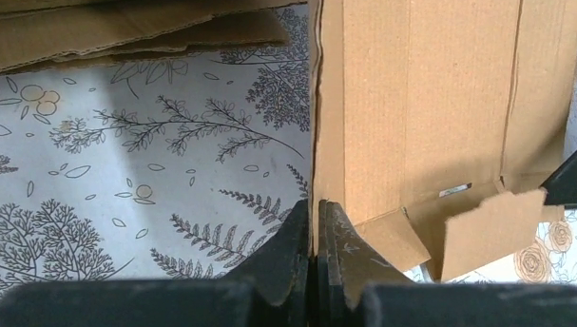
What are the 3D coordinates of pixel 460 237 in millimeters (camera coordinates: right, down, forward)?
(107, 46, 244)

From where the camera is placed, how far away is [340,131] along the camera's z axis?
22.6cm

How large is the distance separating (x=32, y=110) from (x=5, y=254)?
2.71 inches

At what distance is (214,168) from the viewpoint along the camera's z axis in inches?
9.20

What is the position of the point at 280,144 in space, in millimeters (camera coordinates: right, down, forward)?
(-4, -12, 250)

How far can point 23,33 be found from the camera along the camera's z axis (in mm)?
180

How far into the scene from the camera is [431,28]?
222mm

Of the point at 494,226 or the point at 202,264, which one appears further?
the point at 494,226

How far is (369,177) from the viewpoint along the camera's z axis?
9.60 inches

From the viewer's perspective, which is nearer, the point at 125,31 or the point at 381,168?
the point at 125,31

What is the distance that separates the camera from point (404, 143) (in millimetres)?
245

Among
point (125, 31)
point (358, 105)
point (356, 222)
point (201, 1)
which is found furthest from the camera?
point (356, 222)

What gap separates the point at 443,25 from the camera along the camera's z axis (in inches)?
8.77

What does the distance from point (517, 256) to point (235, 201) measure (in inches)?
8.44

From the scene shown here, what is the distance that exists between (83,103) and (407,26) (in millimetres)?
176

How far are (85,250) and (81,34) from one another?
100 millimetres

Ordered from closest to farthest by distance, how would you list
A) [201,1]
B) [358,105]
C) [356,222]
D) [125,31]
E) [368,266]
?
[368,266]
[125,31]
[201,1]
[358,105]
[356,222]

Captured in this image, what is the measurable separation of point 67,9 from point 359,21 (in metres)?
0.140

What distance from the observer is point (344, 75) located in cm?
21.6

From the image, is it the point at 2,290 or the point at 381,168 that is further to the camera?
the point at 381,168

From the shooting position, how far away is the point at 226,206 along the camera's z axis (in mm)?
231

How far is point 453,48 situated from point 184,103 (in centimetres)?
15.9

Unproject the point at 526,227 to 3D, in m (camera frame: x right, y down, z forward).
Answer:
(0.162, 0.044, 0.263)
